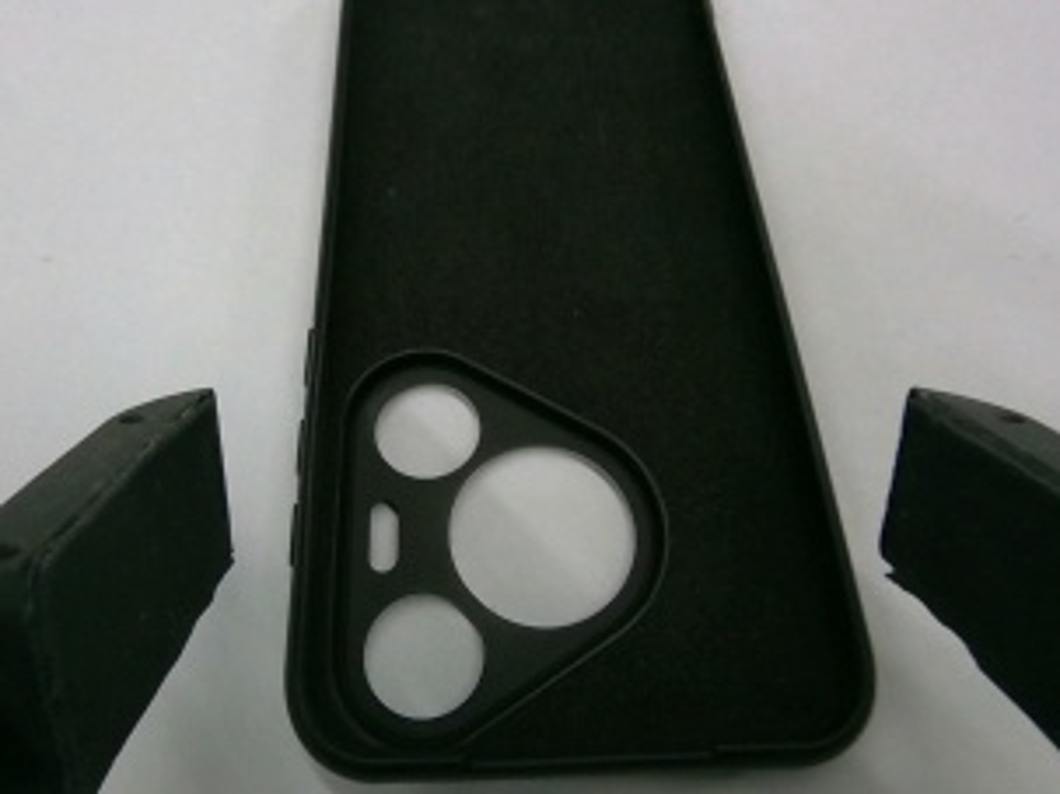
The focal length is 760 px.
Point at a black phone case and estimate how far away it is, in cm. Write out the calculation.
Location: (547, 278)
Endpoints: (309, 365), (795, 365)
Size in the image = 795 - 309 = 486 px
Real size ~ 8.2 cm
Depth = focal length * real size / size in the image = 760 * 8.2 / 486 = 12.8 cm
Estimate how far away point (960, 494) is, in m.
0.078
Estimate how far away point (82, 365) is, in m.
0.134
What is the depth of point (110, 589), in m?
0.066
